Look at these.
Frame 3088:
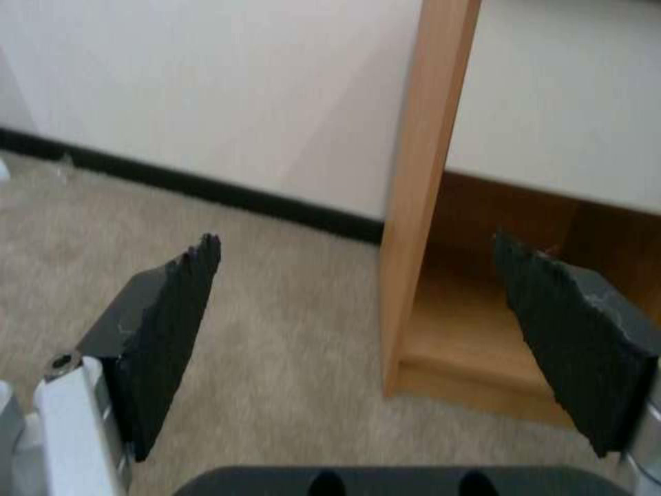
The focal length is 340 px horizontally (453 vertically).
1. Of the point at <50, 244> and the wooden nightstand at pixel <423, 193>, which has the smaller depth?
wooden nightstand at pixel <423, 193>
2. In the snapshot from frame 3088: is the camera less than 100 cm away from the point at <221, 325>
Yes.
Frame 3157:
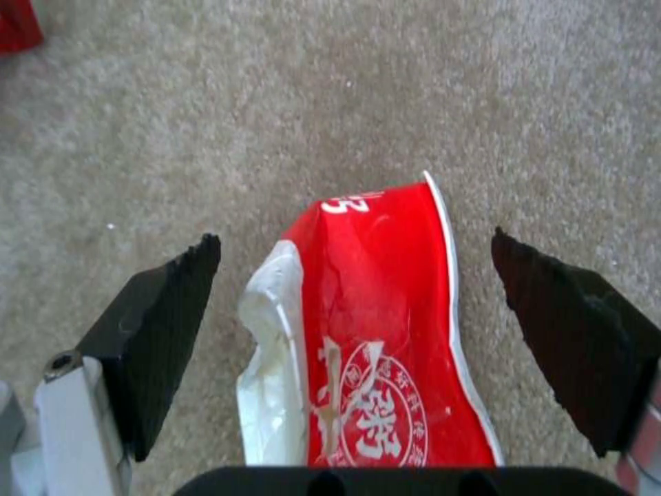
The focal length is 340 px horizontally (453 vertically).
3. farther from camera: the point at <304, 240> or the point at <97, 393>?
point at <304, 240>
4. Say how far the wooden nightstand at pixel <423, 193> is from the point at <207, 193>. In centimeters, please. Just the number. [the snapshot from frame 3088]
61.4
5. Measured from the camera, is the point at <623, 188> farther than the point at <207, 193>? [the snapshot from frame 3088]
No.
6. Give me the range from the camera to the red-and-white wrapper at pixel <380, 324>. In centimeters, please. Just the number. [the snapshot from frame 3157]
12.9
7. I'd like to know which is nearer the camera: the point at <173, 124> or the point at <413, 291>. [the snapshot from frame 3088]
point at <413, 291>
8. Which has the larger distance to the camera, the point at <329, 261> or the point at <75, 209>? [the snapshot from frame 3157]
point at <75, 209>
